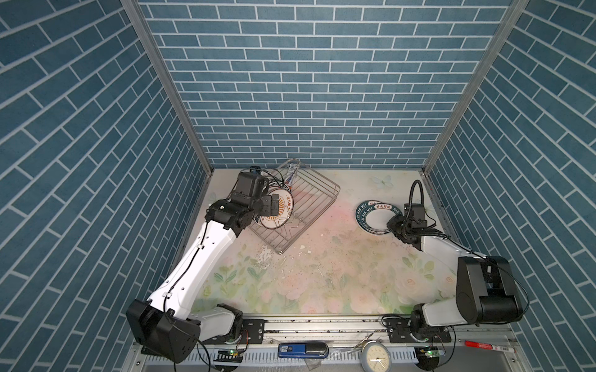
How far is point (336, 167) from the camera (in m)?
1.266
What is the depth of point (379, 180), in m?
1.196
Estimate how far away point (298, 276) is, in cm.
87.2
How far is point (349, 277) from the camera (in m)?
0.872
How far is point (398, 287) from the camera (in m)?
0.851
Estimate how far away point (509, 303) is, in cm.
44.3
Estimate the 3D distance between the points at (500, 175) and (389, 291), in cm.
56.3
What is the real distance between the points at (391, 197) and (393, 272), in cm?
37.8
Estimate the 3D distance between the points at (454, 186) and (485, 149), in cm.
23.6
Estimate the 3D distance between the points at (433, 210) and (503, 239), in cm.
31.2
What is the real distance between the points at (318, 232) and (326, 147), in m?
0.434
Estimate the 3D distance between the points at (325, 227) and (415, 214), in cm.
39.7
